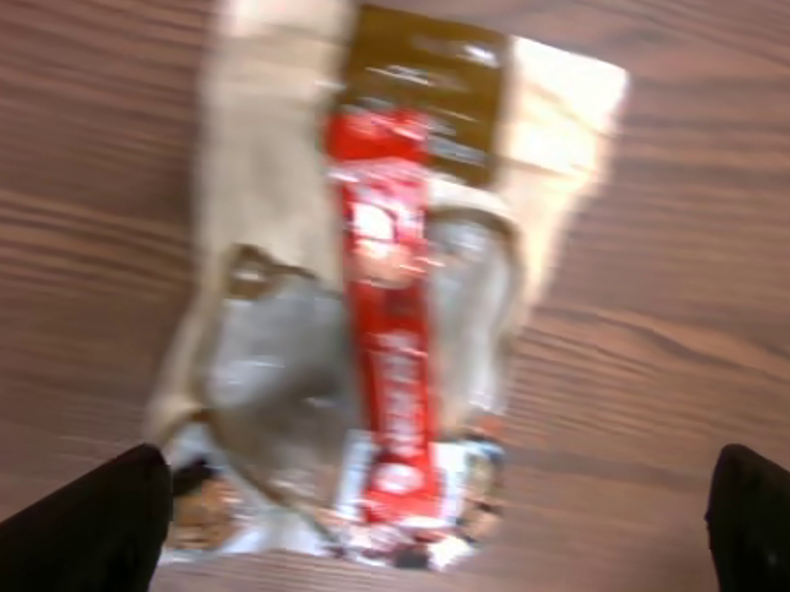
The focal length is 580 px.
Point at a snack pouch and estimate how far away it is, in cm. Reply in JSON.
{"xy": [405, 144], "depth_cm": 20.1}
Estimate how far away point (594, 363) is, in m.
0.26
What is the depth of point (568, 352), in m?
0.26
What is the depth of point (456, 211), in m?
0.21
